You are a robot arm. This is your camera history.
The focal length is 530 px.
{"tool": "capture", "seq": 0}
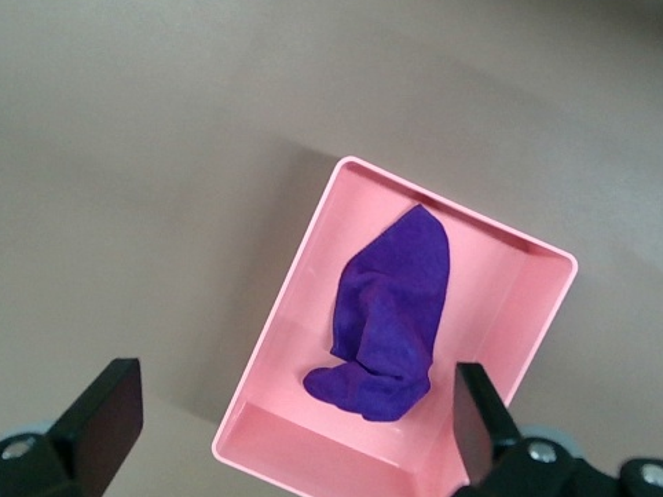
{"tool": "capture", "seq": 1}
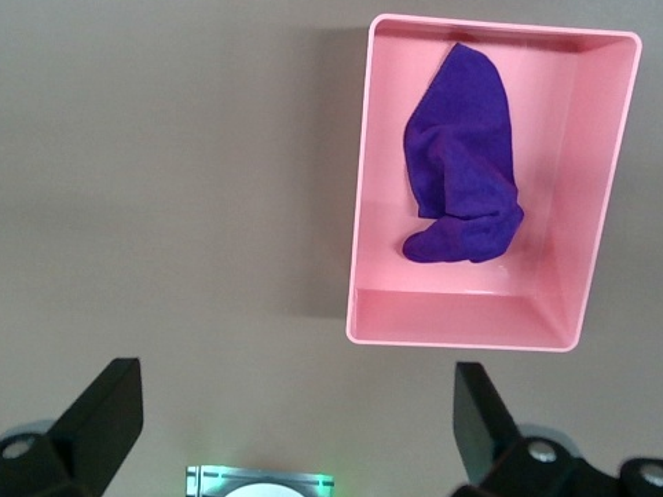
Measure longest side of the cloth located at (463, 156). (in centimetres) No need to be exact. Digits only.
22

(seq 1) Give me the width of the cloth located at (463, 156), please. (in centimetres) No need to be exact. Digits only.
12

